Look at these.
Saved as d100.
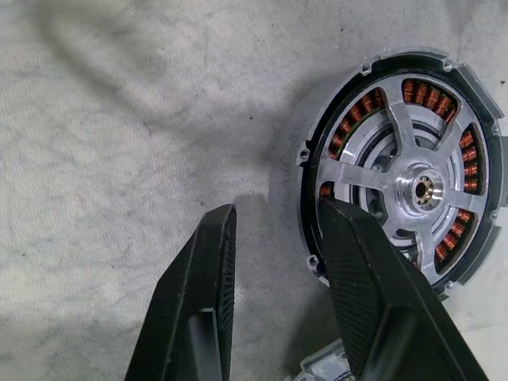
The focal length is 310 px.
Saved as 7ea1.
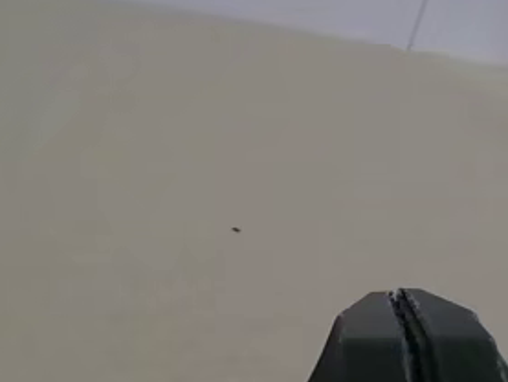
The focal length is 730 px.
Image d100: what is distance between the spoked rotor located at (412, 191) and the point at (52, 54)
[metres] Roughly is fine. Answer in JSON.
{"result_m": 0.13}
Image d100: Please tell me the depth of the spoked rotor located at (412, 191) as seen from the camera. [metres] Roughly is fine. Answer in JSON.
{"result_m": 0.11}
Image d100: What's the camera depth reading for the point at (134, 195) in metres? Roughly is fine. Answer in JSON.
{"result_m": 0.11}
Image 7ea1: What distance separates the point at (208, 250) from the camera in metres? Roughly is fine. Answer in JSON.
{"result_m": 0.26}
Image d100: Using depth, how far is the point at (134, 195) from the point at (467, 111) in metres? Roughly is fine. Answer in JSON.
{"result_m": 0.13}
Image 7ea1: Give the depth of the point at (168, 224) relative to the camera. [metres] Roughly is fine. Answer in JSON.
{"result_m": 0.27}
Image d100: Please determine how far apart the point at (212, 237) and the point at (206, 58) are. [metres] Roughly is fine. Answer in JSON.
{"result_m": 0.07}
